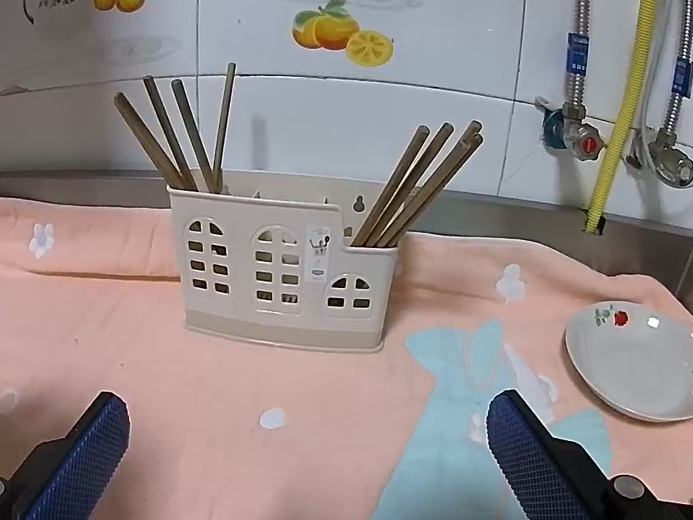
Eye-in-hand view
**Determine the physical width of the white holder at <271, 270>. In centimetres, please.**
18.8

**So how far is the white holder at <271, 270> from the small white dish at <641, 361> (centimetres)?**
39.3

